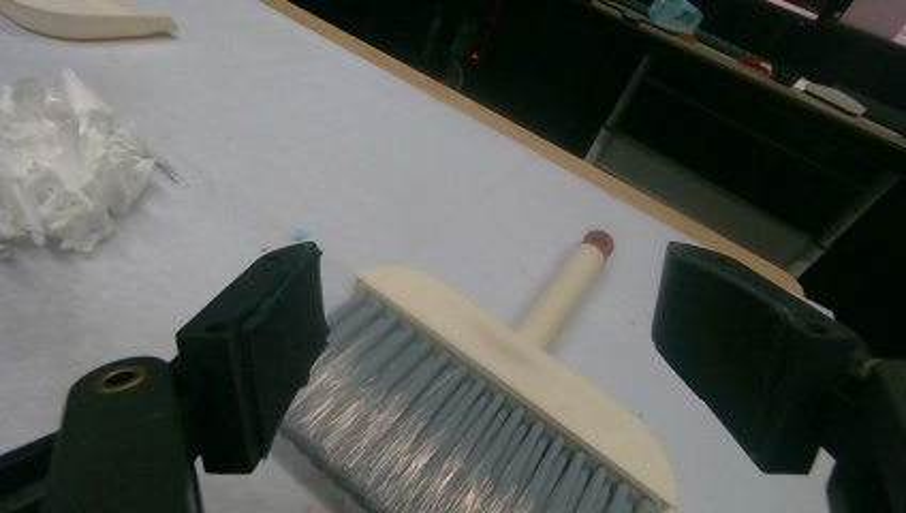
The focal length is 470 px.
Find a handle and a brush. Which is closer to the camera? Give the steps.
Handle: pixel (539, 325), depth ≈ 25.9 cm
Brush: pixel (445, 420), depth ≈ 19.0 cm
Compare the depths: 19.0 < 25.9
Closer: brush
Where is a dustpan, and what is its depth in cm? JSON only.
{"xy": [127, 24], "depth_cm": 35.8}
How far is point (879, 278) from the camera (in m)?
1.367
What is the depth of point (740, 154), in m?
1.428
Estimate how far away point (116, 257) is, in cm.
20.7
